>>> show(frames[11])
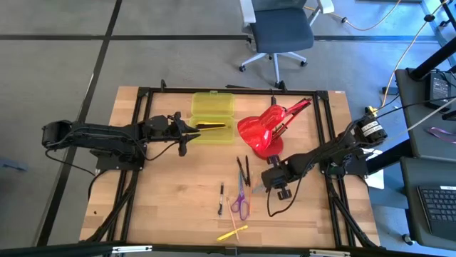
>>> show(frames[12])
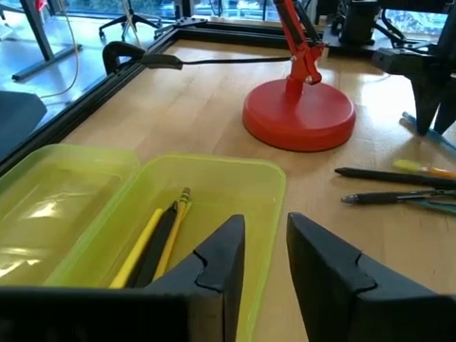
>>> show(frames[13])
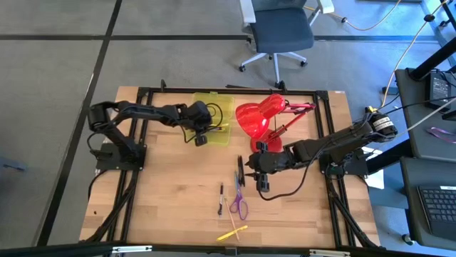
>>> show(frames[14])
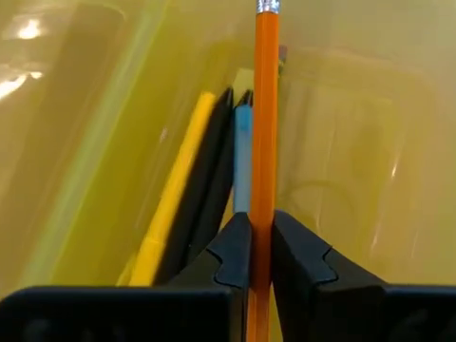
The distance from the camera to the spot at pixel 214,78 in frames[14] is 16.3 centimetres.
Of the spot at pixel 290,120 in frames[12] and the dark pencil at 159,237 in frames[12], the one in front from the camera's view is the dark pencil at 159,237 in frames[12].
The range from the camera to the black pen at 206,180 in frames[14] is 14.4 centimetres.
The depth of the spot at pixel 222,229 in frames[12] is 9.2 centimetres.
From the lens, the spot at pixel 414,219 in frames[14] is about 14.5 centimetres away.
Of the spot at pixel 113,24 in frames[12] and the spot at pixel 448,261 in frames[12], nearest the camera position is the spot at pixel 448,261 in frames[12].
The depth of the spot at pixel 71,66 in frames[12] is 236.1 centimetres.
